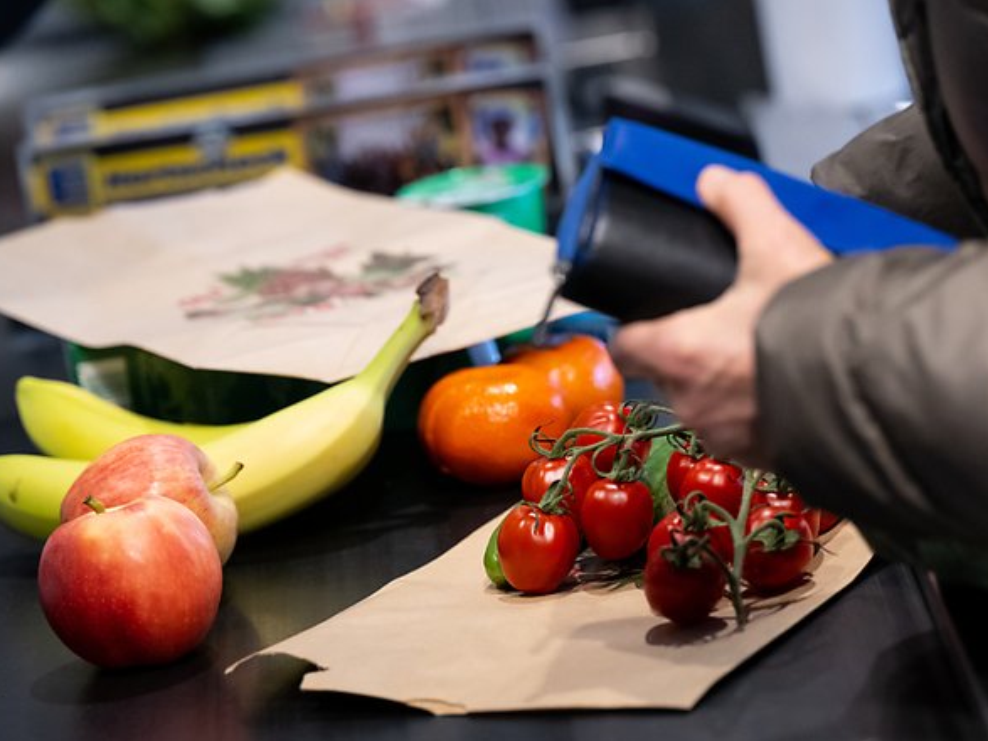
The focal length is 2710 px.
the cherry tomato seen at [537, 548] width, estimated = 3.4 cm.
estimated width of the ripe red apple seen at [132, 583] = 7.1 cm.
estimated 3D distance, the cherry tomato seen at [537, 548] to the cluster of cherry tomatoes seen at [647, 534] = 4.7 cm.
